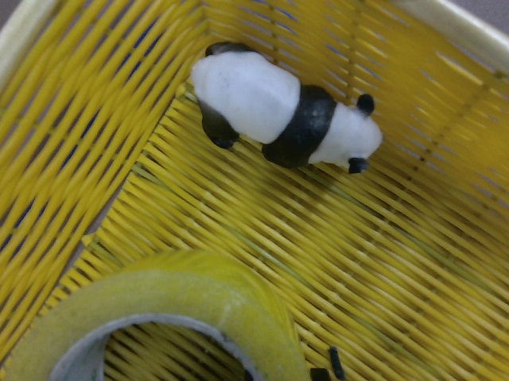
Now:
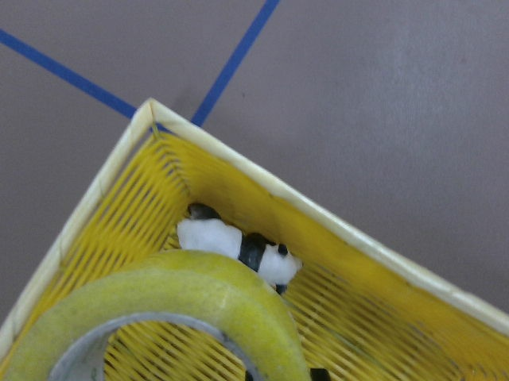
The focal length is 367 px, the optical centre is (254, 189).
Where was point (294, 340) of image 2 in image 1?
moved
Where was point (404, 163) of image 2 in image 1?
out of view
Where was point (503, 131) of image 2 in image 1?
out of view
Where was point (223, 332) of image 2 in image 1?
moved
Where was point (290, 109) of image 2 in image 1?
out of view
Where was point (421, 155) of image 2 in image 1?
out of view
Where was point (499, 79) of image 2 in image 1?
out of view
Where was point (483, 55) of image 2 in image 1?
out of view
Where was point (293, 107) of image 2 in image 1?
out of view
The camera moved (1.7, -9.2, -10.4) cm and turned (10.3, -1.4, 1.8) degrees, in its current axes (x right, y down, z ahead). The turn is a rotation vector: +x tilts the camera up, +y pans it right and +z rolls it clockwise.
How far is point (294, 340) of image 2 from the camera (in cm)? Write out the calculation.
Same point in image 1: it moved, so can't triangulate
Depth ≈ 11.8 cm
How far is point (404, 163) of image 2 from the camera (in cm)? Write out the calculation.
Same point in image 1: out of view, so can't triangulate
Depth ≈ 30.6 cm
